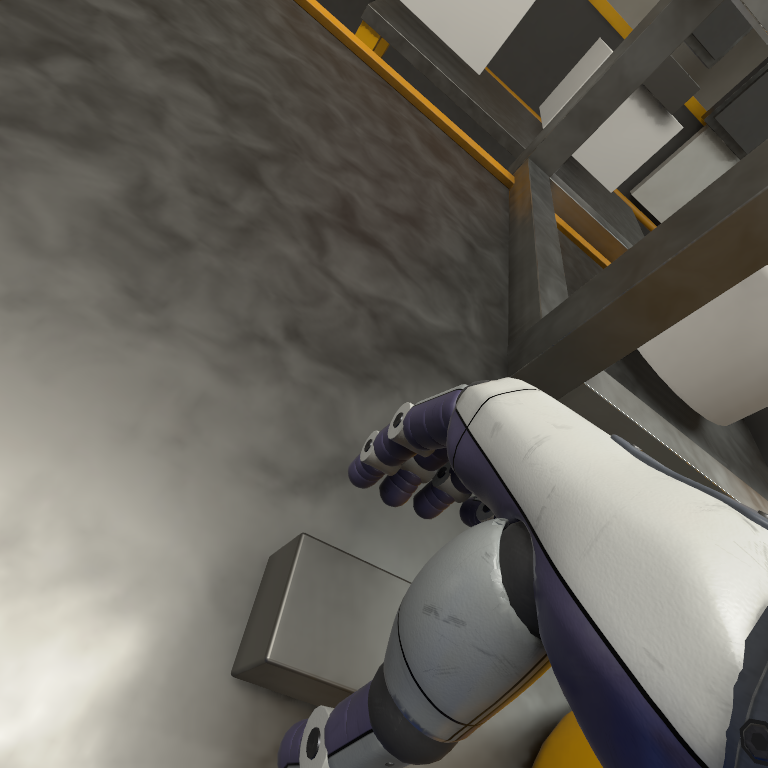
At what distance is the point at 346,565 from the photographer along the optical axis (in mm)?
249

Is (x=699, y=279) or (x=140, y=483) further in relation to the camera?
(x=699, y=279)

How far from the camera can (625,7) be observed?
3705 millimetres

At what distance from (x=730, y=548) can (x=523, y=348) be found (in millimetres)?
484

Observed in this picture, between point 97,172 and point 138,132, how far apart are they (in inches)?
2.86

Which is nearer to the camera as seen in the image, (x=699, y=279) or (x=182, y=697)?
(x=182, y=697)

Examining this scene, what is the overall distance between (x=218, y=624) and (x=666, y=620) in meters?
0.224

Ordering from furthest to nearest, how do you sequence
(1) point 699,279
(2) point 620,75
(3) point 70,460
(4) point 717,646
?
(2) point 620,75 → (1) point 699,279 → (3) point 70,460 → (4) point 717,646

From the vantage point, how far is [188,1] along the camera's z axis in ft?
1.894

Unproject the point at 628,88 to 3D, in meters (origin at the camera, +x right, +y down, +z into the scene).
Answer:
(0.413, -0.499, 0.835)

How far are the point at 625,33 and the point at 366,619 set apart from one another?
4.418 m

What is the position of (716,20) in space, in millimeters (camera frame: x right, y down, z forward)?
(2131, -2330, 3169)

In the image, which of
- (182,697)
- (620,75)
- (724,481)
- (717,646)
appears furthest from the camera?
(620,75)

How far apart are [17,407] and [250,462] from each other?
0.387 ft

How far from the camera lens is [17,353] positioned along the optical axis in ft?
0.825

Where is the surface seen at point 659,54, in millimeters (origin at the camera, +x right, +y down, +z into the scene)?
(444, -531, 798)

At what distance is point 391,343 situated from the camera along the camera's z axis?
0.444 metres

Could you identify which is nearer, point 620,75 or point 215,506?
point 215,506

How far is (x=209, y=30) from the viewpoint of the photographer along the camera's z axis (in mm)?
569

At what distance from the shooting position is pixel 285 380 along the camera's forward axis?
34.7 cm

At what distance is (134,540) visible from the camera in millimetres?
236

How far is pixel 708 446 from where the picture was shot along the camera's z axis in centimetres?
78.1

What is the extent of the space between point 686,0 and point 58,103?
2.889ft
